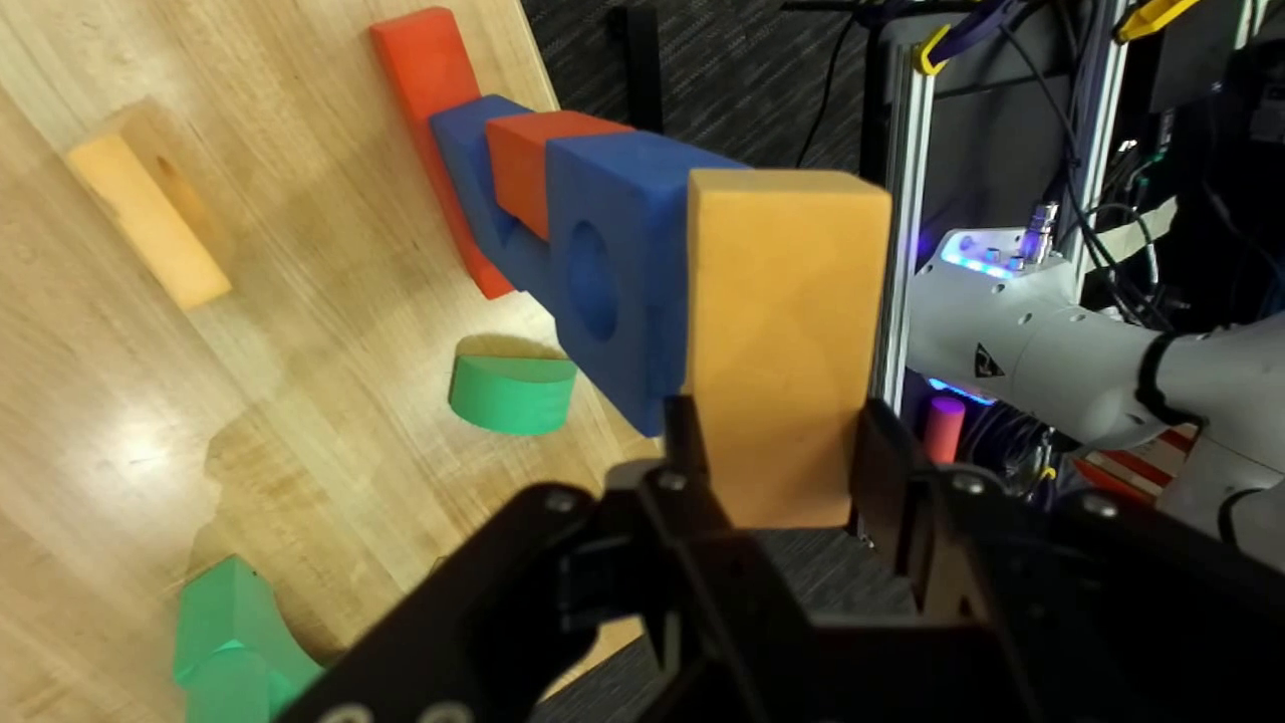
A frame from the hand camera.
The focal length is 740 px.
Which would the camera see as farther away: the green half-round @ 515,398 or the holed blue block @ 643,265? green half-round
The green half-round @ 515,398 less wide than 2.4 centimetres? Nope
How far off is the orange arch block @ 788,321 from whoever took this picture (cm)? 16.5
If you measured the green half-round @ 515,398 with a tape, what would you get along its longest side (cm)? 7.7
